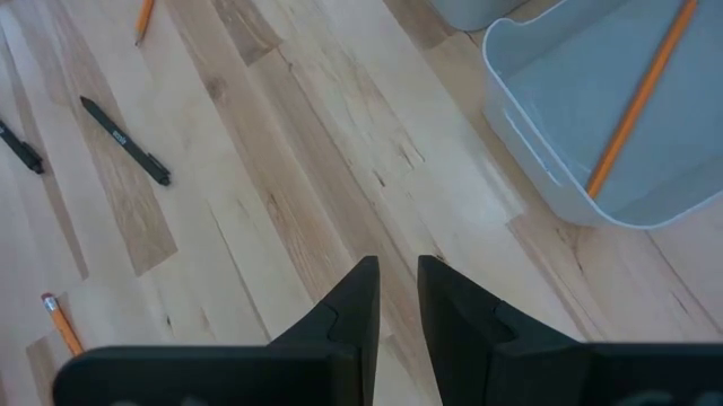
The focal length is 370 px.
Prompt: Identify whether the black pen at pixel (144, 158) is left or right of the gripper in the image.
Response: Left for the black pen at pixel (144, 158).

Prompt: Measured only along the gripper's pointing direction, how far away from the fingertips is the black pen at pixel (144, 158) in centimeters?
Response: About 23.1cm along the axis.

Prompt: Move the jaws to point at the orange pencil at pixel (63, 327): how far each way in centimeters?
Response: 28.0cm to the left and 16.3cm down.

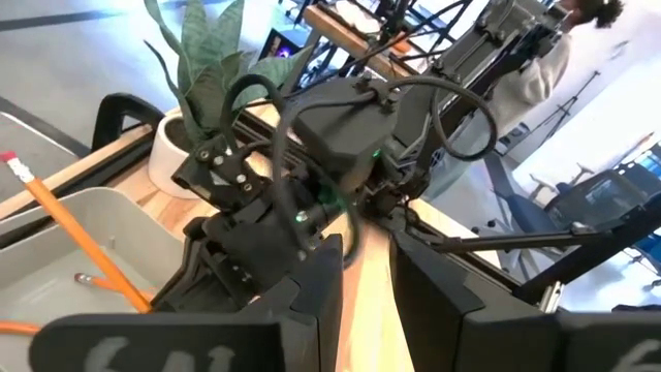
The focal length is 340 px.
Prompt: Identify whether the orange pencil at pixel (35, 186) is left or right of the gripper in the image.
Response: Left for the orange pencil at pixel (35, 186).

Prompt: Measured only along the gripper's pointing direction, how far away from the fingertips is the orange pencil at pixel (35, 186) in centimeters?
Response: About 8.3cm along the axis.

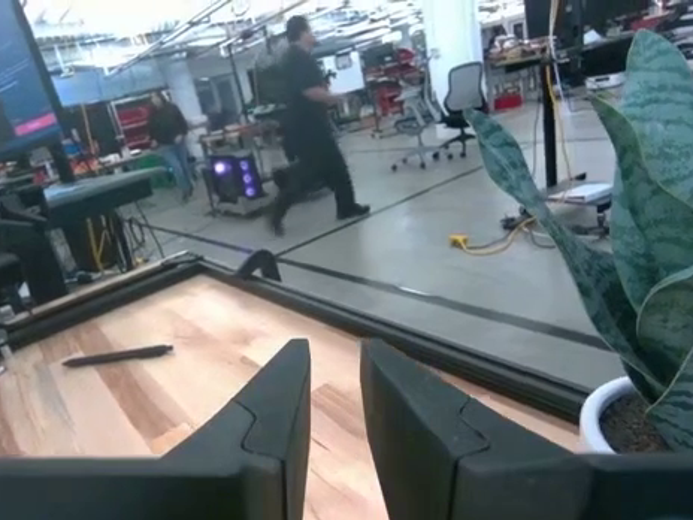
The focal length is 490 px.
Prompt: Identify whether the potted plant is left or right of the gripper in the image.
Response: Right for the potted plant.

Prompt: Measured only along the gripper's pointing direction, how far away from the fingertips is the potted plant in centimeters?
Response: About 6.2cm along the axis.

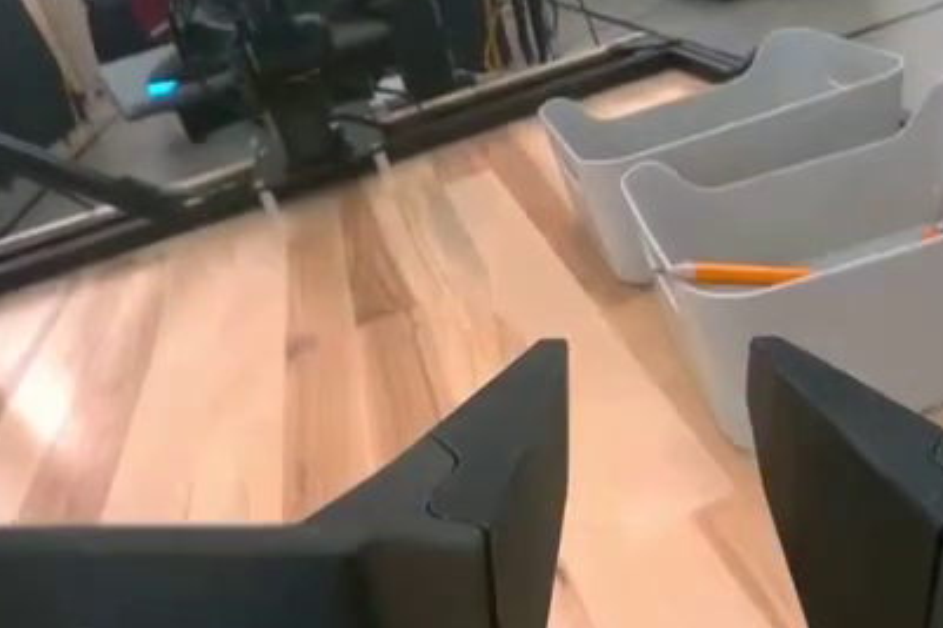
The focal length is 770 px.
Prompt: Identify whether the orange pencil is left or right of the gripper in the image.
Response: Right for the orange pencil.

Prompt: Measured only along the gripper's pointing direction, how far away from the fingertips is the orange pencil in centimeters?
Response: About 15.3cm along the axis.

